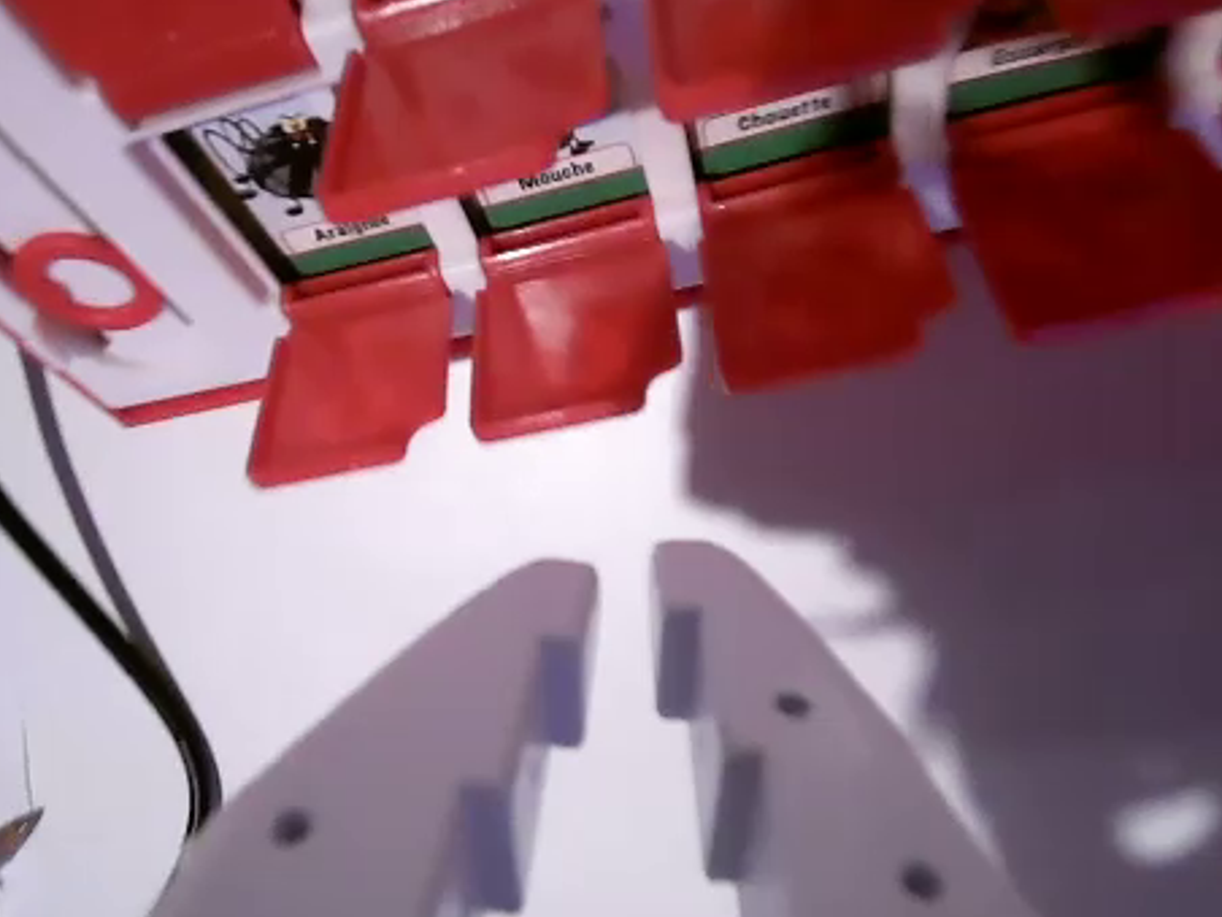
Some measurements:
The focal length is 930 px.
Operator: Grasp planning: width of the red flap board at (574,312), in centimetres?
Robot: 2.7 cm.
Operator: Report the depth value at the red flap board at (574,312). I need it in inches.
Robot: 5.0 in.
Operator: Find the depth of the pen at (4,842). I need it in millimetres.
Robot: 202 mm.
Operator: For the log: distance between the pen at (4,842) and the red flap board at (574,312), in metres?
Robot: 0.175 m.
